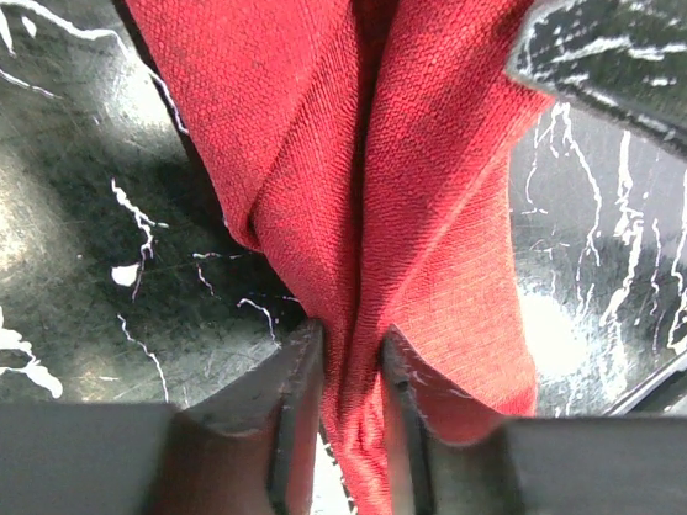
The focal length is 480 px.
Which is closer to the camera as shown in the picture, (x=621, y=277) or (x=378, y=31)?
(x=378, y=31)

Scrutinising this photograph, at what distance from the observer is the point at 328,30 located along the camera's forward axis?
10.2 centimetres

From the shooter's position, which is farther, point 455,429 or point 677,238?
point 677,238

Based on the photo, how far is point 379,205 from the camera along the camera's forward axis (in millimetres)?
115

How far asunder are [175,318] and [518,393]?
13.0 centimetres

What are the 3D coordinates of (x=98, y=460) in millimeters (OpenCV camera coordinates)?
(-16, 13, 31)

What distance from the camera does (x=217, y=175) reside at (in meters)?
0.113

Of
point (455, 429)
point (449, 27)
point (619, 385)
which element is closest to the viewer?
point (455, 429)

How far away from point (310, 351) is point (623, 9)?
0.091 meters

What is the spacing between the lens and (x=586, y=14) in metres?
0.075

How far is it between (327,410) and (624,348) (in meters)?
0.189

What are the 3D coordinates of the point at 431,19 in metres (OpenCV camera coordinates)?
(0.017, -0.046, 0.093)

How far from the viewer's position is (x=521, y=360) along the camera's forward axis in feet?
0.586

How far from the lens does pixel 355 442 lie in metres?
0.147

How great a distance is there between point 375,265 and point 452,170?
0.032 metres

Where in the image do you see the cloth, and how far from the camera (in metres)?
(370, 180), 0.114 metres

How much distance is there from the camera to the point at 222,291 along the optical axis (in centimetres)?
13.5

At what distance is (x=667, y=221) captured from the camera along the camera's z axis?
9.06 inches
